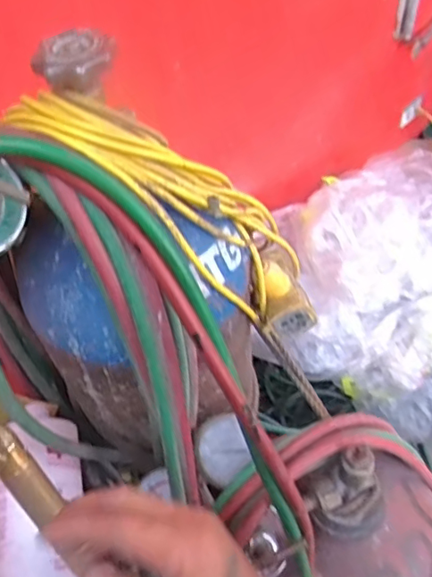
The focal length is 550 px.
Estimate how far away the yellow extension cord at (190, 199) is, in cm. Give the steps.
Edges: (27, 95), (317, 322)
Real span ≈ 31.3 cm
Span in pixels = √((317 − 27)² + (322 − 95)²) = 368 px
Depth = focal length × real span ÷ span in pixels = 550 × 31.3 ÷ 368 = 46.8 cm
